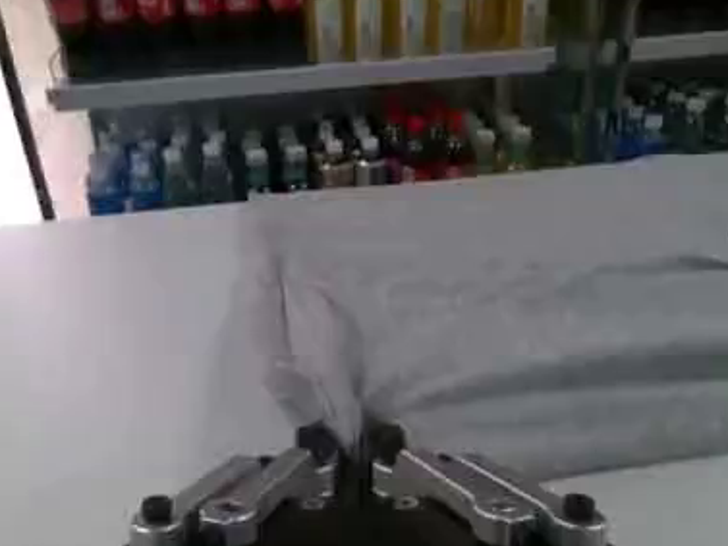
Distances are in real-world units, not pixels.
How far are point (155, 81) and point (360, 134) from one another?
36.6 centimetres

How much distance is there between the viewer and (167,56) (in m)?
1.055

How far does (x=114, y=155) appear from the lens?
1.107 m

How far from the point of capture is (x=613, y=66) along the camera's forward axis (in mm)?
1088

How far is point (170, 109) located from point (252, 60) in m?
0.173

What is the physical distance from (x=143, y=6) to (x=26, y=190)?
102.9cm

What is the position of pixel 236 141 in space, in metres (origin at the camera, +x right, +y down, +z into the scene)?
(-0.238, -0.243, 1.169)

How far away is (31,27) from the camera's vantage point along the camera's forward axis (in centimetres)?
131.4

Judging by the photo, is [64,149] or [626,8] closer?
[626,8]

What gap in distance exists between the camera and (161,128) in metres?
1.122

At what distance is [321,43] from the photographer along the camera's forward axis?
3.561ft

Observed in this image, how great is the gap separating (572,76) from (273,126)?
0.536 metres

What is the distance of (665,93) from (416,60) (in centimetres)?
48.9

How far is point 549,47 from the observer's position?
3.869 ft

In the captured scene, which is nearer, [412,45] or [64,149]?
[412,45]

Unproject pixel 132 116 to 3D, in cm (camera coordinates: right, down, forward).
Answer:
(-41.8, -28.2, 112.0)

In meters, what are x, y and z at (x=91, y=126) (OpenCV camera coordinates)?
(-0.495, -0.266, 1.121)

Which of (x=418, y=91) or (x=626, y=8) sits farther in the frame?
(x=418, y=91)

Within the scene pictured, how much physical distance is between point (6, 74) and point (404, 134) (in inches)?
26.64

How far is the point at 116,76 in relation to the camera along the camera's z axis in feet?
3.433

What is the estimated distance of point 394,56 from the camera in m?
1.131
